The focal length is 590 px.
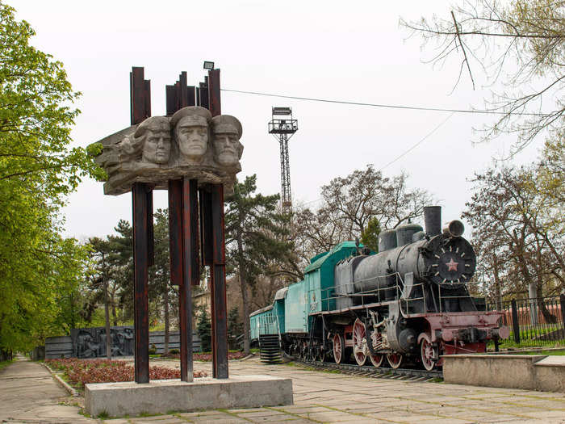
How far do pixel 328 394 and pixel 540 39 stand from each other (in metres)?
6.87

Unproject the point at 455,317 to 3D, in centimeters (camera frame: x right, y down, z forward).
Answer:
(426, 260, 1456)

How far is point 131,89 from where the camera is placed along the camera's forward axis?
980 centimetres

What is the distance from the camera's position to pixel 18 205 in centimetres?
1359

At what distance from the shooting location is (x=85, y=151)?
39.3 feet

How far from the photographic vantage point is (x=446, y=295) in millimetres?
15570

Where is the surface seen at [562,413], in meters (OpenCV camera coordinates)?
(3.30, 2.37, 6.96)

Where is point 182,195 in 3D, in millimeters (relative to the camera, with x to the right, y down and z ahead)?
(-1612, -259, 9500)

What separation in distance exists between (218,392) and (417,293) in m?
8.57

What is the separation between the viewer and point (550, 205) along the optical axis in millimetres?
20141

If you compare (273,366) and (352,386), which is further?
(273,366)

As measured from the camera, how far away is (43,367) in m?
30.0

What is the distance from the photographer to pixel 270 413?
26.1ft

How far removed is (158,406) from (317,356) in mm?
15134

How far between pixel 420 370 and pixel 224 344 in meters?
7.51

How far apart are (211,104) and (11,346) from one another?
2747 cm

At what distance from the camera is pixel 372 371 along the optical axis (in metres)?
16.9

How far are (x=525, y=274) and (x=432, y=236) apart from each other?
599 inches

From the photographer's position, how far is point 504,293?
29484mm

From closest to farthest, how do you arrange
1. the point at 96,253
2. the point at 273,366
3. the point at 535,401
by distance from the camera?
the point at 535,401, the point at 273,366, the point at 96,253

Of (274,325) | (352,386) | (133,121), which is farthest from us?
(274,325)

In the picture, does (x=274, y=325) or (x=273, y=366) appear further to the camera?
(x=274, y=325)

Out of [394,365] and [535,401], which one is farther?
[394,365]
